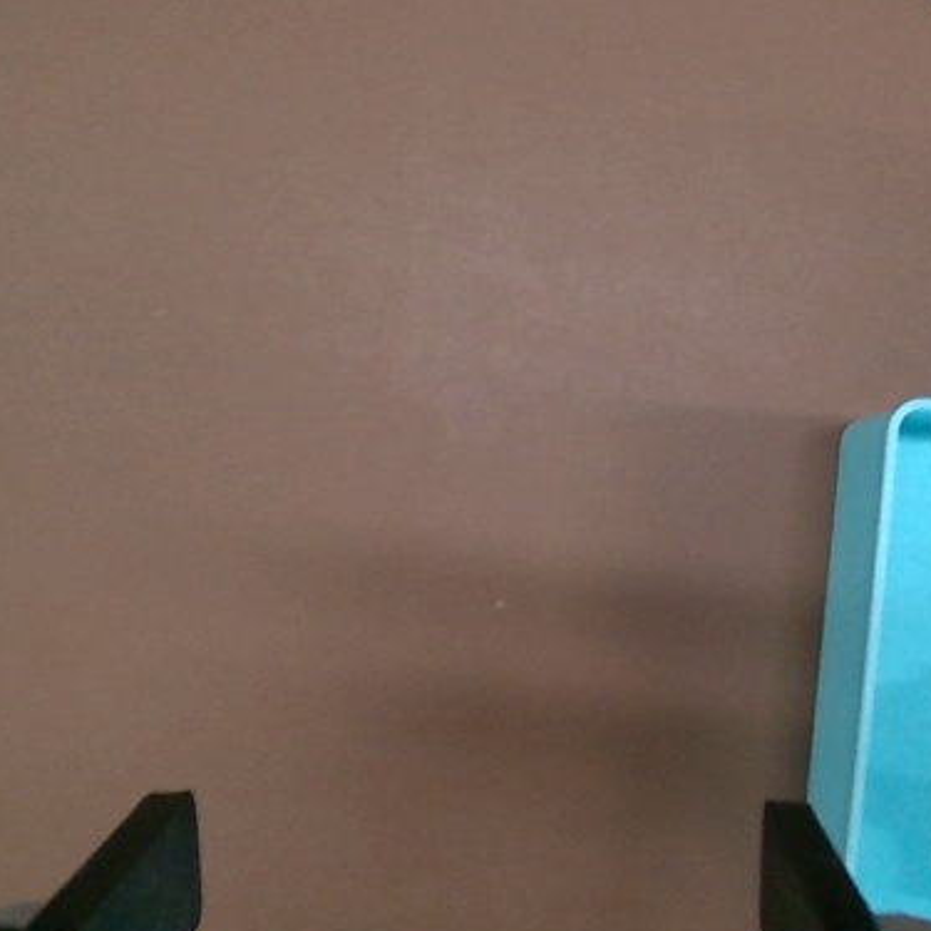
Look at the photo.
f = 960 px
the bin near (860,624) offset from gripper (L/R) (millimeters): 153 right
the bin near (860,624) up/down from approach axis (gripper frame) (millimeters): 39 down
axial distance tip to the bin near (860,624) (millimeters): 266
